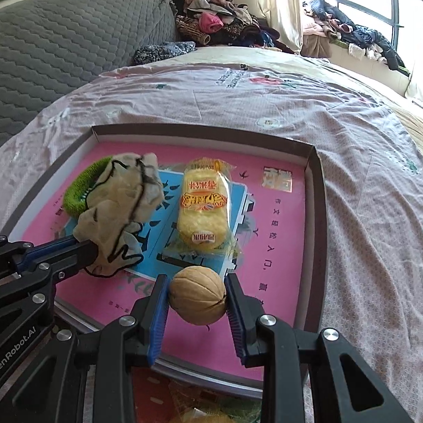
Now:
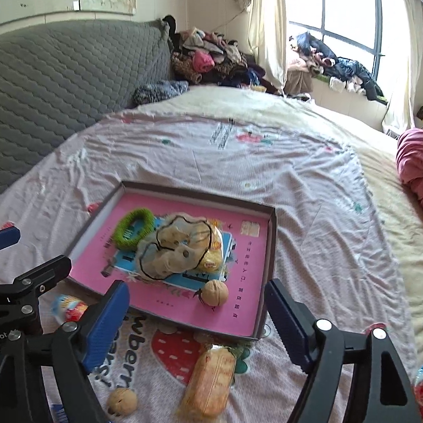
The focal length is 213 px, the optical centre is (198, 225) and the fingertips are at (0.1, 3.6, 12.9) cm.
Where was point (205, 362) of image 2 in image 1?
out of view
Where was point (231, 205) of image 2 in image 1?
[246, 144]
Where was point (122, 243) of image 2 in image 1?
[71, 206]
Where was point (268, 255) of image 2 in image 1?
[311, 219]
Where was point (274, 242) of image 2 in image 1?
[320, 198]
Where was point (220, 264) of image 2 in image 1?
[224, 236]
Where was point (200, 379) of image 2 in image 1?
out of view
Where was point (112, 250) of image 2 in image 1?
[64, 218]
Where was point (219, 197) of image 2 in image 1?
[227, 132]
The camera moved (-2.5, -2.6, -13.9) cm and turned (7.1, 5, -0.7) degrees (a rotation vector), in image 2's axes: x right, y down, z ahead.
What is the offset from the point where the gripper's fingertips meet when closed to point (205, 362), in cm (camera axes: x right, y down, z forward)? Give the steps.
Same point in image 1: out of view, so can't triangulate
Estimated depth ≈ 18.9 cm
Right of the camera ≈ 0.7 cm
Down from the camera ≈ 14.3 cm
Offset = (right, down, depth) - fingertips = (0.7, 14.3, 18.9) - (0.1, 3.6, 12.9) = (0.6, 10.7, 6.0) cm
Between the fingers? no
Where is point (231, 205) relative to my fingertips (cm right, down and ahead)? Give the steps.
Same point in image 1: (246, 144)
Lens distortion: too large to triangulate
Estimated depth ≈ 37.3 cm
Right of the camera ≈ 6.0 cm
Down from the camera ≈ -3.7 cm
Offset = (right, down, depth) - fingertips = (6.0, -3.7, 37.3) - (0.1, 3.6, 12.9) = (5.9, -7.3, 24.4) cm
Between the fingers? no
